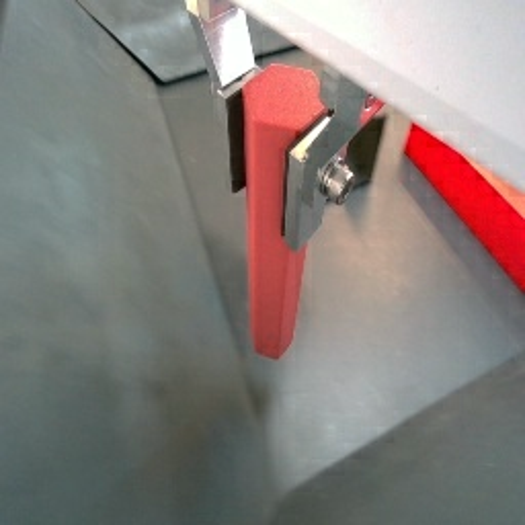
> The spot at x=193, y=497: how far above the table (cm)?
6.2 cm
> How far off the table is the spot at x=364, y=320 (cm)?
0.0 cm
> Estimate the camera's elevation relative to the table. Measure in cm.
28.0 cm
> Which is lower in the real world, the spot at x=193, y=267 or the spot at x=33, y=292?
the spot at x=193, y=267
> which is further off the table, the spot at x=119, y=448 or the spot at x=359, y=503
the spot at x=119, y=448
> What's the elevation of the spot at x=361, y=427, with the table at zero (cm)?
0.0 cm
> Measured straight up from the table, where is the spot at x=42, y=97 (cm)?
12.2 cm
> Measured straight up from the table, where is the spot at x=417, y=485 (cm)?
4.9 cm
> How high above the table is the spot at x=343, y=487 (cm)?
2.6 cm
